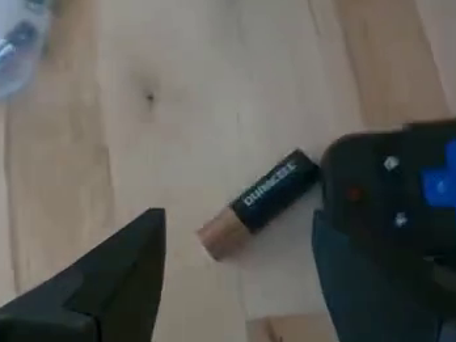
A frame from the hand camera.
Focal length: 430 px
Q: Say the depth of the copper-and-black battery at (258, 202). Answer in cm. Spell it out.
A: fourteen centimetres
